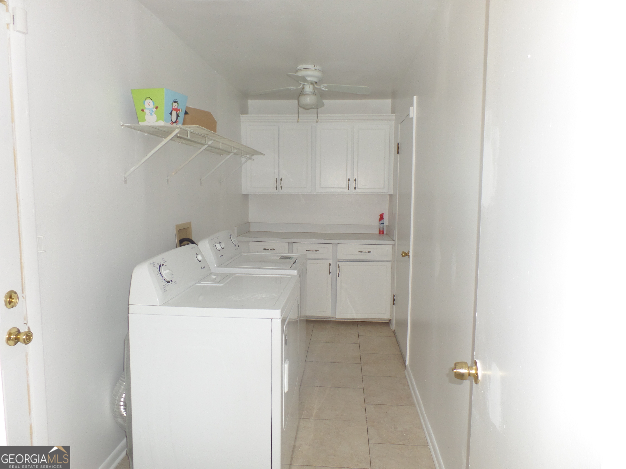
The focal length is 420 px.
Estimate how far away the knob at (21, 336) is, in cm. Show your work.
Edge pixels: (5, 336), (33, 336)
Physical span ≈ 9.7 cm
Span in the image = 33 - 5 = 28 px
Distance from the camera = focal length × physical span / span in the image = 420 × 9.7 / 28 = 145.5 cm
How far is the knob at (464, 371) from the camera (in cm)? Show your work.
Edge pixels: (453, 371), (478, 371)
Physical span ≈ 7.1 cm
Span in the image = 478 - 453 = 25 px
Distance from the camera = focal length × physical span / span in the image = 420 × 7.1 / 25 = 119.3 cm
